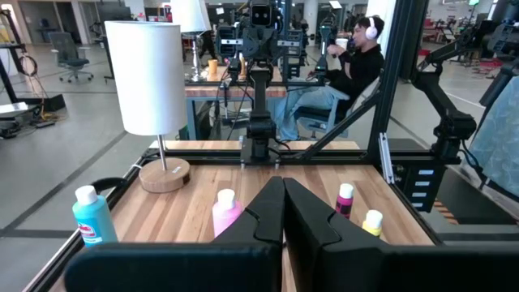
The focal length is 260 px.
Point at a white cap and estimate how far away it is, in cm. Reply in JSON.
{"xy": [225, 194], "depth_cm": 42.2}
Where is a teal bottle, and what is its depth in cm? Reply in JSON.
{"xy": [91, 210], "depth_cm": 42.8}
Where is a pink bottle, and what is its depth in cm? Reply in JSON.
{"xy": [228, 209], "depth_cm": 41.9}
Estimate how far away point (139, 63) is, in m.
0.554
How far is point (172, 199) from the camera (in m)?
0.671
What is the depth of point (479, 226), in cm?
176.4
